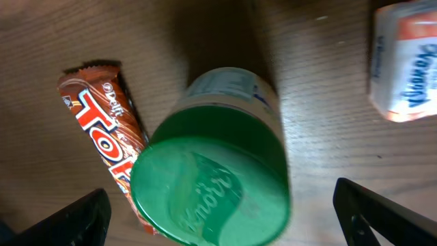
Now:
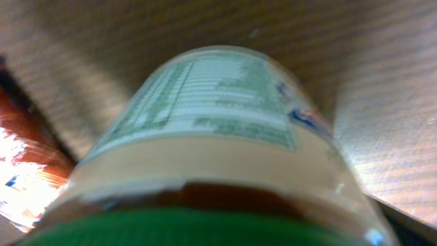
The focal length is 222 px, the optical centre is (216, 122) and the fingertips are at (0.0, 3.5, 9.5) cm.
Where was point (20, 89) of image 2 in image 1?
[123, 80]
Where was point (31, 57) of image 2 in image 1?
[135, 64]
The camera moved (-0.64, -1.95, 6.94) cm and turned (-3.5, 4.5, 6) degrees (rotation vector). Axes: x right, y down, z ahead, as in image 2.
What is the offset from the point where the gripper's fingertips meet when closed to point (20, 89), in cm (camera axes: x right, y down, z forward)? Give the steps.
In image 1: (123, 80)
Lens distortion: small
With the camera's turn undone = (123, 80) rotated by (3.5, -4.5, -6) degrees = (96, 75)
Shift in x = 96 - 20 = 76 px
Pixels from centre = 96 - 216 = -120 px
Depth = (focal length * move right - pixels from centre * move ahead) / shift = (222 * (-0.64) - (-120) * 6.94) / 76 = (-142.08 - (-832.8)) / 76 = 690.72 / 76 = 9.1 cm
Right of the camera = (x - centre x) * depth / focal length = (20 - 216) * 9.1 / 222 = -8.0 cm
Down from the camera = (y - centre y) * depth / focal length = (89 - 122) * 9.1 / 222 = -1.4 cm
Offset = (right, down, depth) - fingertips = (-8.0, -1.4, 9.1) - (0.0, 3.5, 9.5) = (-8.0, -4.9, -0.4) cm
Would closing now pinch that exact spot? no
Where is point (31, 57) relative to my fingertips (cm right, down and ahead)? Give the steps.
In image 1: (135, 64)
Lens distortion: small
With the camera's turn undone = (135, 64) rotated by (3.5, -4.5, -6) degrees = (106, 57)
Shift in x = 106 - 31 = 75 px
Pixels from centre = 106 - 216 = -110 px
Depth = (focal length * move right - pixels from centre * move ahead) / shift = (222 * (-0.64) - (-110) * 6.94) / 75 = (-142.08 - (-763.4)) / 75 = 621.32 / 75 = 8.3 cm
Right of the camera = (x - centre x) * depth / focal length = (31 - 216) * 8.3 / 222 = -6.9 cm
Down from the camera = (y - centre y) * depth / focal length = (57 - 122) * 8.3 / 222 = -2.4 cm
Offset = (right, down, depth) - fingertips = (-6.9, -2.4, 8.3) - (0.0, 3.5, 9.5) = (-6.9, -5.9, -1.2) cm
Would closing now pinch that exact spot? no
